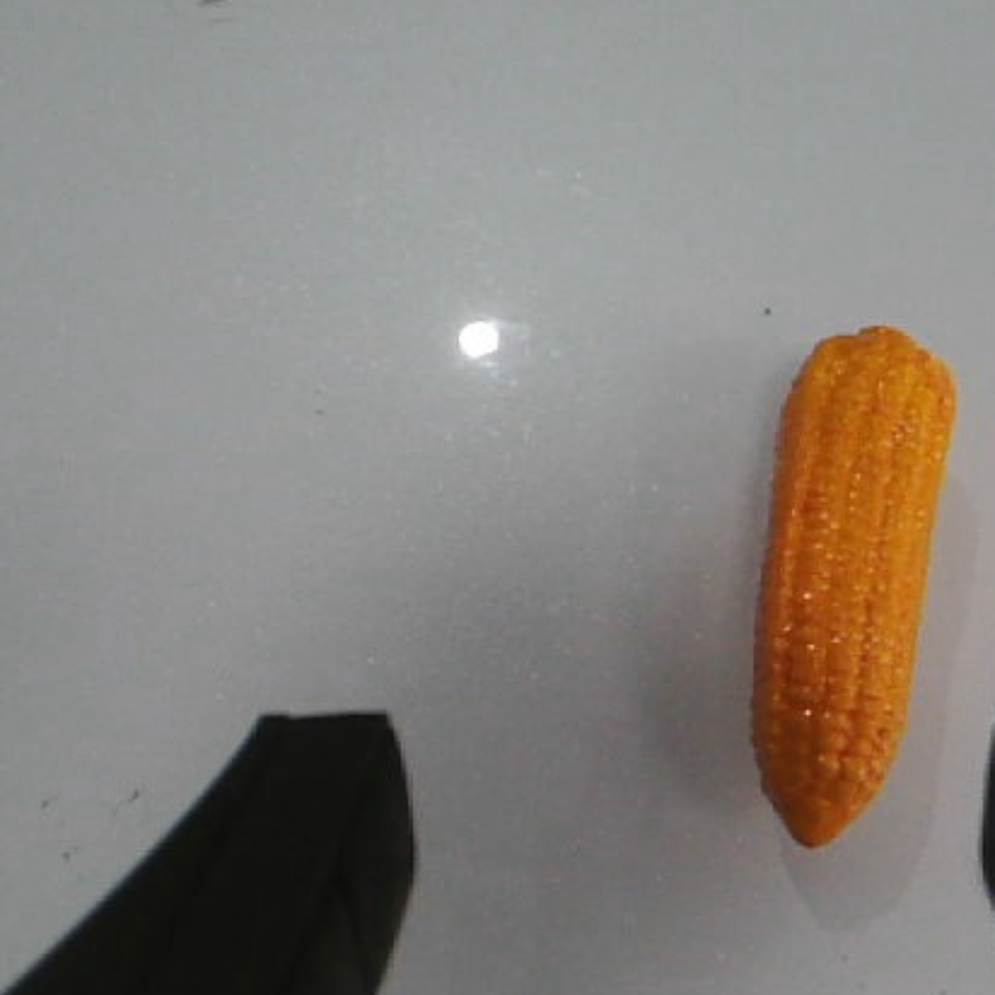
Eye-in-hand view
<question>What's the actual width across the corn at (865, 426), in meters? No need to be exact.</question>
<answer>About 0.04 m</answer>
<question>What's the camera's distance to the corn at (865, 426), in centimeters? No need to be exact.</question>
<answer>About 31 cm</answer>
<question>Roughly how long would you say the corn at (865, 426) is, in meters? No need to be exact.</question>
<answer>About 0.14 m</answer>
